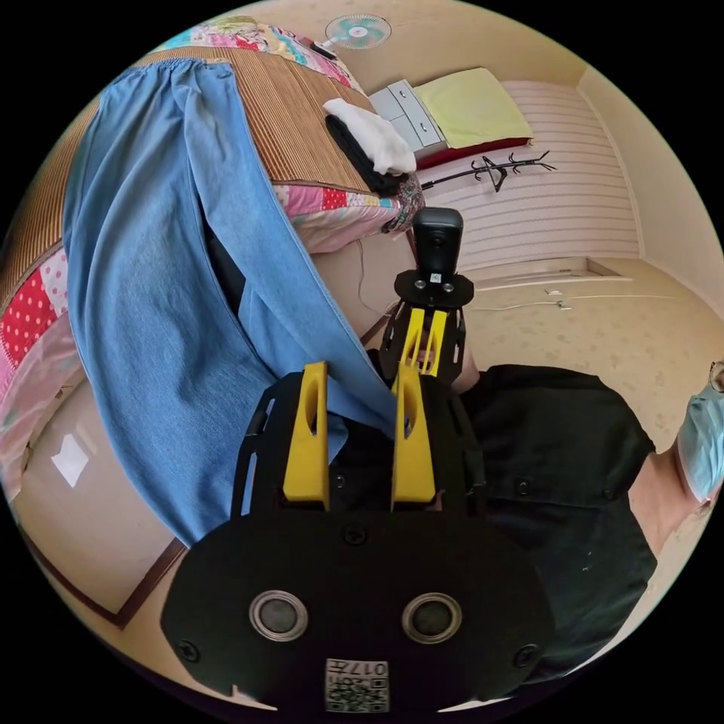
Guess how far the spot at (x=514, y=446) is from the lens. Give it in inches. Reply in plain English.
The spot at (x=514, y=446) has a depth from the camera of 7.0 in.
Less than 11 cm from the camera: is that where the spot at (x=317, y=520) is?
Yes
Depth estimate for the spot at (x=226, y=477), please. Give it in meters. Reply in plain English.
Seen from the camera, the spot at (x=226, y=477) lies at a depth of 0.153 m.
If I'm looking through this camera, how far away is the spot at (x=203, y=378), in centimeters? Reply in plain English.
Relative to the camera, the spot at (x=203, y=378) sits at a depth of 16.1 cm.
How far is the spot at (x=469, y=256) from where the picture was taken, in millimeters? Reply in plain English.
The spot at (x=469, y=256) sits 1987 mm from the camera.
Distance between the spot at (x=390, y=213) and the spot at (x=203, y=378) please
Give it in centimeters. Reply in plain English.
The estimated distance from the spot at (x=203, y=378) to the spot at (x=390, y=213) is 88.1 cm.
